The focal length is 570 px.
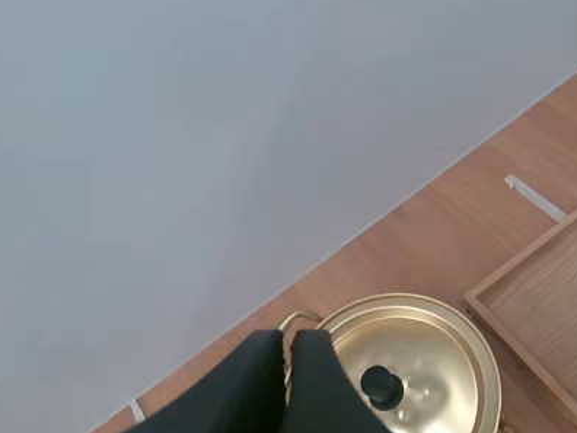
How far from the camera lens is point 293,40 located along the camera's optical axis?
43.9 cm

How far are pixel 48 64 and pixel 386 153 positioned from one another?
12.37 inches

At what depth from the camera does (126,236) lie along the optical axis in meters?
0.481

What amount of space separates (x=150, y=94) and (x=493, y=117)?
14.70 inches

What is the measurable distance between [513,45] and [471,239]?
0.662 feet

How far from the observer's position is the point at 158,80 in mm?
410

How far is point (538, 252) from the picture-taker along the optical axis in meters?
0.493

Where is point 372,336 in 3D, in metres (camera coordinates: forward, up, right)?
(0.456, -0.097, 0.068)

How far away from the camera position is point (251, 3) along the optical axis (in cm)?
40.5

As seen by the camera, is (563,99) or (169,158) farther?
(563,99)

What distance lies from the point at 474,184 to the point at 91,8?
403 millimetres

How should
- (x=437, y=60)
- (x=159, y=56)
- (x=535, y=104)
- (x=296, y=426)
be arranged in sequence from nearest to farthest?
(x=296, y=426) < (x=159, y=56) < (x=437, y=60) < (x=535, y=104)

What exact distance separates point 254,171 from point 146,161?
95 millimetres

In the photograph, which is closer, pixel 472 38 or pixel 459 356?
pixel 459 356

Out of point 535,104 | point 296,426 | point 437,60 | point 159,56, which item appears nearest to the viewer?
point 296,426

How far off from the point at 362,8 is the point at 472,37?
13.5 cm

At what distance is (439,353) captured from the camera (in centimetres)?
42.2

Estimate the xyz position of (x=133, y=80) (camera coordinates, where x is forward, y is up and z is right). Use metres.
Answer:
(0.402, 0.093, -0.106)

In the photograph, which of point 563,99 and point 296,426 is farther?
point 563,99

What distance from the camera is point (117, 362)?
56.5cm

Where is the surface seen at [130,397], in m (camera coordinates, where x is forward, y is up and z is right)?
(0.603, -0.186, -0.161)

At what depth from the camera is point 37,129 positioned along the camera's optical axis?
15.48 inches

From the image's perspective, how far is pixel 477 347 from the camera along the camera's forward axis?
410 millimetres
